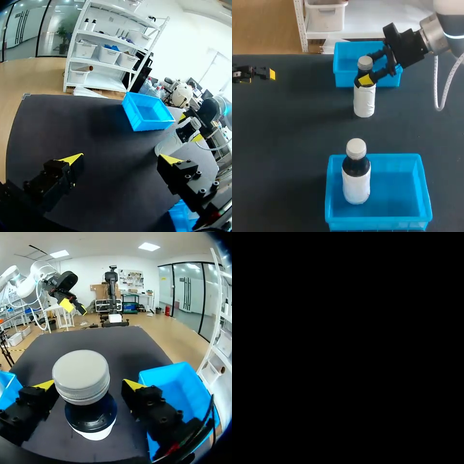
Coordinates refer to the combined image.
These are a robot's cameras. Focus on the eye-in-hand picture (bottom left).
Find the distance between the point at (86, 407) and the camera.
(1) 0.07 m (2) 0.04 m
(1)

please estimate depth for the point at (169, 299)
(1) 15.92 m (2) 3.59 m (3) 7.56 m
(2)

What's the depth to the point at (121, 317)?
(1) 5.10 m (2) 10.97 m (3) 2.37 m
(3)

I'm checking: the point at (73, 334) further than 0.4 m from the camera?
(1) No (2) Yes
(2)

Tell me the distance from the camera to the point at (79, 278).
(1) 3.10 m (2) 6.09 m
(1)

Camera distance of the point at (115, 347)?
(1) 0.04 m (2) 0.44 m (3) 0.20 m (4) 0.09 m
(2)

Find the real distance, not the image one, between the point at (79, 278) and the point at (169, 299).
(1) 7.41 m (2) 3.74 m
(2)

camera to the point at (179, 348) distance pls
(1) 0.93 m (2) 1.82 m
(2)

